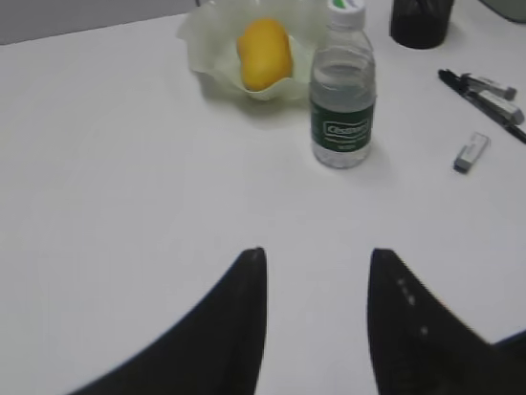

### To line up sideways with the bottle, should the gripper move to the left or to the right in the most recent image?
Right.

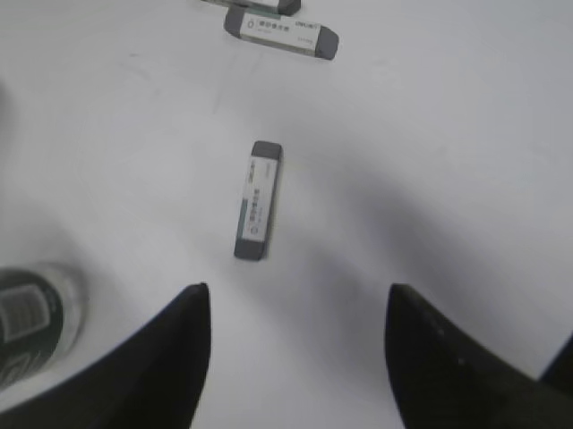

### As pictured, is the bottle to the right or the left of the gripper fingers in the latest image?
Left.

